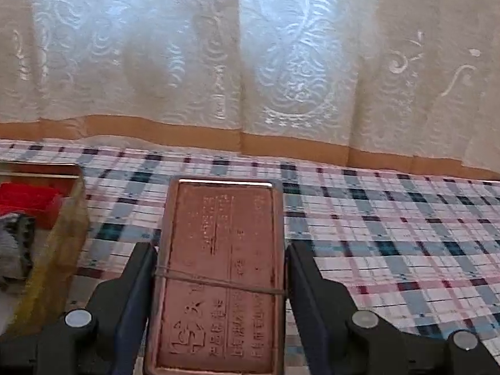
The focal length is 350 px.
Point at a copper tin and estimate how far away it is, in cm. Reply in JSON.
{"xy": [209, 335], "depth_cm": 9.4}
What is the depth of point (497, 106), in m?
0.40
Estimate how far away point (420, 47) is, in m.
0.38
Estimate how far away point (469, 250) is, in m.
0.29
